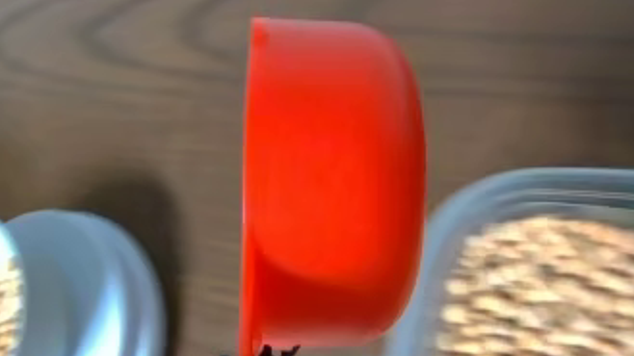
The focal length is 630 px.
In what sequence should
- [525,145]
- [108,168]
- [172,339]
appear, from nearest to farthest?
1. [525,145]
2. [172,339]
3. [108,168]

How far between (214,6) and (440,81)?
160 millimetres

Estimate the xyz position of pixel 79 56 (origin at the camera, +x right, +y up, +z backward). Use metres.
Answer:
(-0.171, 0.088, -0.435)

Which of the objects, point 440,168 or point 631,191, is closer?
point 631,191

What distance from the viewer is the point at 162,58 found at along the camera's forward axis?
40.0 cm

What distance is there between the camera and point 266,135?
0.092 meters

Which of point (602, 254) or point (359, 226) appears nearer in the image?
point (359, 226)

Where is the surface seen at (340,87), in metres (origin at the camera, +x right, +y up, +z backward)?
(0.003, 0.014, -0.097)

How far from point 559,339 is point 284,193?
0.155m

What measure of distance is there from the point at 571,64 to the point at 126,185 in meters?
0.248

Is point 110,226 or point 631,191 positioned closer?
point 631,191

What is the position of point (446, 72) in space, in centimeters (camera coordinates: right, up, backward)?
(6.1, 5.1, -31.7)

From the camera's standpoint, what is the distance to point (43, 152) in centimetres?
41.5

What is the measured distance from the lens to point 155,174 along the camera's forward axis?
1.208 feet

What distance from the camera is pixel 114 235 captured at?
333 mm

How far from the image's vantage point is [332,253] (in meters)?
0.091

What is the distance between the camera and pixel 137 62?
40.8 cm

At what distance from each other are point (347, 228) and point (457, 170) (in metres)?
0.215

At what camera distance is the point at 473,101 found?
1.007ft

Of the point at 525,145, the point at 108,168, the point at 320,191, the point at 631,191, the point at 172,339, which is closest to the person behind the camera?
the point at 320,191

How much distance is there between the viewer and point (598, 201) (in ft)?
0.675

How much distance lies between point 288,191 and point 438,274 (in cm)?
13.6

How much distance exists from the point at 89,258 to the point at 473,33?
224 millimetres
